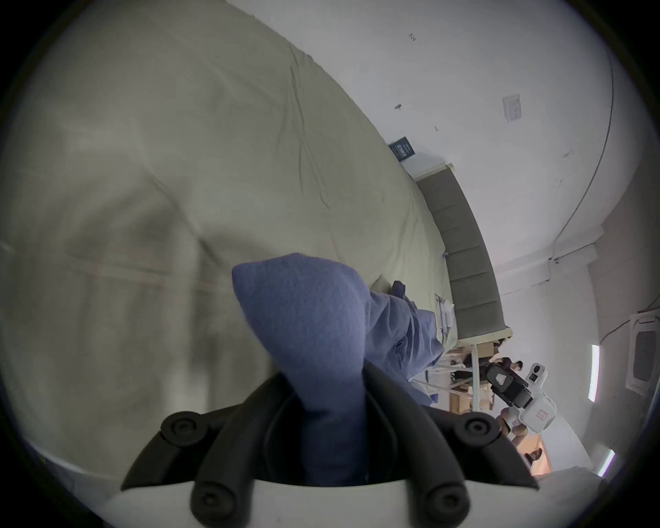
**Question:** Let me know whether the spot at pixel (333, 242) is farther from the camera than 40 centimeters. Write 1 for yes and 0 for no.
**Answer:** 0

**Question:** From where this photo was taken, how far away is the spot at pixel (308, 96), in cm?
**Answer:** 33.5 centimeters.

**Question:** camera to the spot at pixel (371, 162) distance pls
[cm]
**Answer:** Its depth is about 49.8 centimeters.

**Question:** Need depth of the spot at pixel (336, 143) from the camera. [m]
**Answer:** It's 0.351 meters away.

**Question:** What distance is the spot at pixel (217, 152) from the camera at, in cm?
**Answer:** Maybe 14.2 centimeters.

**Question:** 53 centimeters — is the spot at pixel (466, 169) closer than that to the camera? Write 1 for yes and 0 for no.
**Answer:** 0

